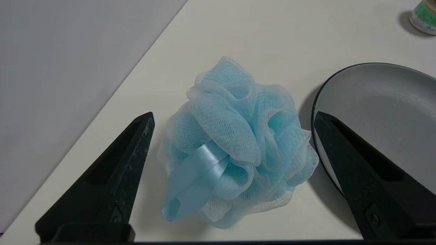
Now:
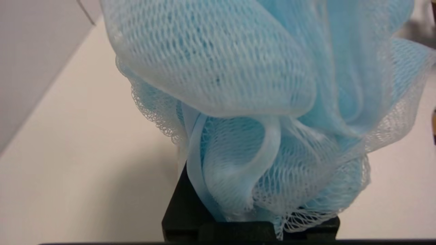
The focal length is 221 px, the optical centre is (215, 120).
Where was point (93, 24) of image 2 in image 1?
out of view
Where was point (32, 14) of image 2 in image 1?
out of view
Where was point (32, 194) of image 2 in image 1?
hidden
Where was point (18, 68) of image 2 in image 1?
[124, 23]
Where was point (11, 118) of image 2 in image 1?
[104, 79]
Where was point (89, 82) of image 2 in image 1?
[183, 54]
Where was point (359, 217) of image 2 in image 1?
out of view
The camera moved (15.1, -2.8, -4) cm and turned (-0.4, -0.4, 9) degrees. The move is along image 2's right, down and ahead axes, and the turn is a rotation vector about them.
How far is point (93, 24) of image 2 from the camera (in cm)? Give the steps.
In image 1: out of view, so can't triangulate
Estimated depth ≈ 41.0 cm
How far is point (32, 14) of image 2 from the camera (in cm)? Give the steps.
In image 1: out of view, so can't triangulate
Estimated depth ≈ 30.6 cm
